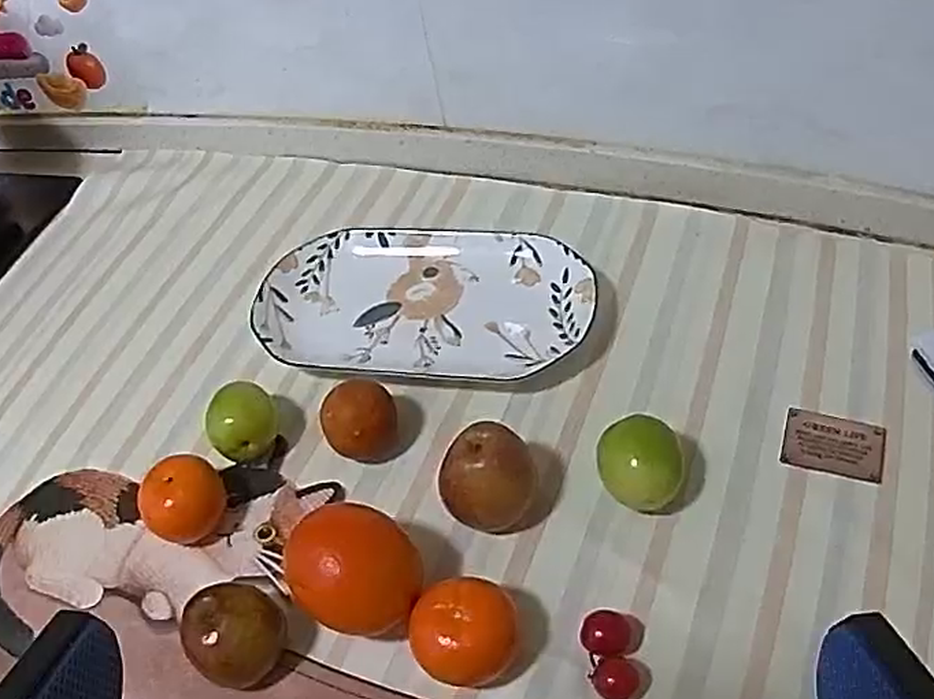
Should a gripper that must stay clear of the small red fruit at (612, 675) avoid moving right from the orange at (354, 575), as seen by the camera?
Yes.
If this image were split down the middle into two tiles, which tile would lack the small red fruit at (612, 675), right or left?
Left.
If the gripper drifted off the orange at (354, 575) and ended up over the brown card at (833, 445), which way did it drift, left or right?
Right.
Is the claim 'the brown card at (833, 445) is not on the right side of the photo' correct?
No.
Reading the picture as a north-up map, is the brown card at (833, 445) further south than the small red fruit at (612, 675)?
No.
